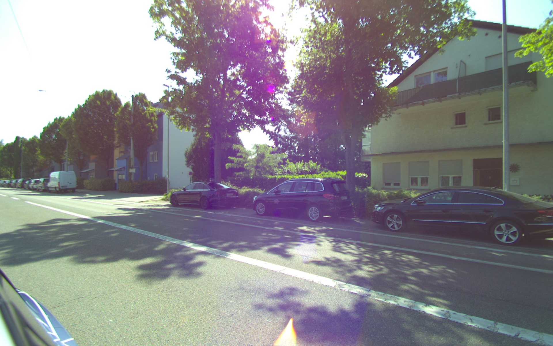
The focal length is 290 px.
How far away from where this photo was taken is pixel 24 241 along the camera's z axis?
6.74 m

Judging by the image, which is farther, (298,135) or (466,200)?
(298,135)

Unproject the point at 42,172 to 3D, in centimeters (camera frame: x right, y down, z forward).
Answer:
(-5609, 7, 7025)

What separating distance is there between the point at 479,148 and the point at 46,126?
64.9 metres

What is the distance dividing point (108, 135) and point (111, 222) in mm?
32726

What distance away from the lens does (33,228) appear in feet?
27.6

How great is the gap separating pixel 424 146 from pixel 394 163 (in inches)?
85.4

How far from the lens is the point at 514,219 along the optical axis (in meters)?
7.26

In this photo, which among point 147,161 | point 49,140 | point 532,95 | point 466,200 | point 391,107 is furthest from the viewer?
point 49,140

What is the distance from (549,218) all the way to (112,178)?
161 ft

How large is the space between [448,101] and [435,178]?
4448mm

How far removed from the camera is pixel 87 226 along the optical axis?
8704 millimetres

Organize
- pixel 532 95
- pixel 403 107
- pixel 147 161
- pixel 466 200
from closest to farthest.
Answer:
pixel 466 200 < pixel 532 95 < pixel 403 107 < pixel 147 161

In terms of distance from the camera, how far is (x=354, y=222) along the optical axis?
10.8m

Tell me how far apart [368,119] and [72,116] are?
4058 centimetres

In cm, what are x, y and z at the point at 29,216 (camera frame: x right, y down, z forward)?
(-959, 171, 1136)

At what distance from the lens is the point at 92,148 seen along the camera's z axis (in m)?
37.1

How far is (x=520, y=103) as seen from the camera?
566 inches

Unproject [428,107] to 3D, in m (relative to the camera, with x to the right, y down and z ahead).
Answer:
(9.55, -3.82, 17.60)

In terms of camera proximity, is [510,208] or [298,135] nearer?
[510,208]

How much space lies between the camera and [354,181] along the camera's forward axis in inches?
515

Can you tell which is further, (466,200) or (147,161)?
(147,161)

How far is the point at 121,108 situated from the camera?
106 feet
